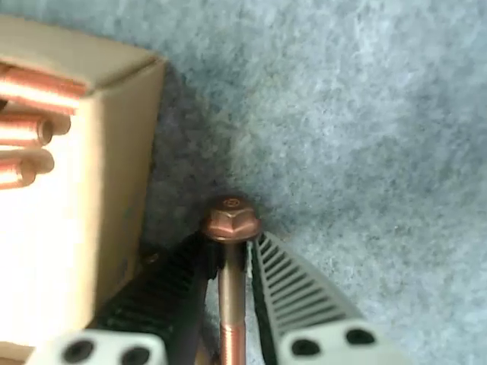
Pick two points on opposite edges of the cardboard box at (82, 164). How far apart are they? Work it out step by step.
Real size ≈ 7.4 cm
Opposite edges: (82, 34), (82, 327)
Apparent size = 327 - 34 = 293 px
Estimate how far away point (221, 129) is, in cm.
11.2
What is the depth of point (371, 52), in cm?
10.2
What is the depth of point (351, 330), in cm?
7.8
